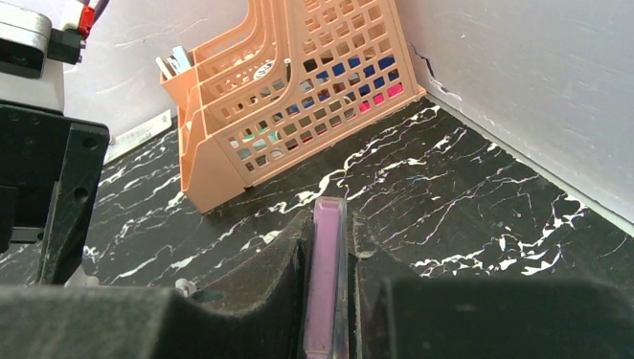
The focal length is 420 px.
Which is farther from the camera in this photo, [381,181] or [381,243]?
[381,181]

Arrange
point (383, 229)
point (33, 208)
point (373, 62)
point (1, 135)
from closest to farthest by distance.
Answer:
point (1, 135), point (33, 208), point (383, 229), point (373, 62)

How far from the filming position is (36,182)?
0.898ft

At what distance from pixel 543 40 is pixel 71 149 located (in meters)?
0.354

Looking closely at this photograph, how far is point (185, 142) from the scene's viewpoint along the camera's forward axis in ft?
1.999

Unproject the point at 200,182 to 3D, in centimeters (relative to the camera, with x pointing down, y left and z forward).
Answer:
(0.3, 13.7, 50.8)

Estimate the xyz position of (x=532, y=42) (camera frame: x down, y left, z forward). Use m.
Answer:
(-0.116, -0.181, 0.333)

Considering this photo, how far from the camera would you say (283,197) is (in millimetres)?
497

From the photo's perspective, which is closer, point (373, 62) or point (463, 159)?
point (463, 159)

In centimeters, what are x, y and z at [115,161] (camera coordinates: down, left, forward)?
(-3.2, 34.6, 74.4)

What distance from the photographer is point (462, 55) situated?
0.441 meters

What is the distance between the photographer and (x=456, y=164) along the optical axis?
426 mm

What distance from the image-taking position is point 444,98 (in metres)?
0.508

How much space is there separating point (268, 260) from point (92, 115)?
0.798 meters

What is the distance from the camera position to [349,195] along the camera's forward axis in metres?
0.456

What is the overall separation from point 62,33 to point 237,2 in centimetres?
55.3

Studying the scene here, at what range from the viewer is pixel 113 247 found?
0.561 m

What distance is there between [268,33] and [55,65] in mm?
360

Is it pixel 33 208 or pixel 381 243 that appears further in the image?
pixel 381 243

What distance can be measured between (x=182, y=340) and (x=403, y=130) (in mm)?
480

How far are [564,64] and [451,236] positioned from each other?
0.559 feet

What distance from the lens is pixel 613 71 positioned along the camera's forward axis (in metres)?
0.272

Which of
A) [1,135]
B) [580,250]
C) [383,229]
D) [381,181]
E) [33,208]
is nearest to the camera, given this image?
[1,135]
